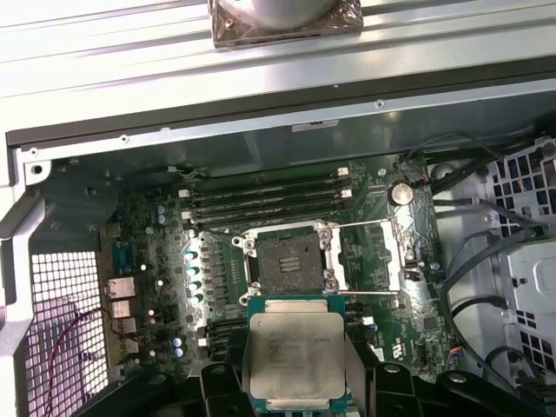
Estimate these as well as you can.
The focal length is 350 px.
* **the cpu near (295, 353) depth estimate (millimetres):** 156
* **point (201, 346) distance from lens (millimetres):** 303
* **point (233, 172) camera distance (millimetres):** 331
